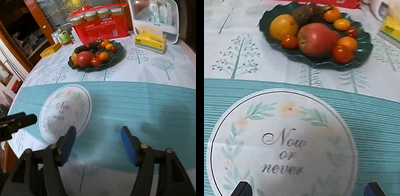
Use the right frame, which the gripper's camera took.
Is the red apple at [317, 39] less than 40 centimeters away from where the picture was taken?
yes
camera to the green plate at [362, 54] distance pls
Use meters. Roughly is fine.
0.34 meters
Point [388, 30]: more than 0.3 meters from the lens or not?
yes
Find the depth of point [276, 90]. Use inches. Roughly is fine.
11 inches
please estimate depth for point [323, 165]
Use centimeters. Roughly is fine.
22 centimeters
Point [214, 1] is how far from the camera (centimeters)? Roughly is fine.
45 centimeters
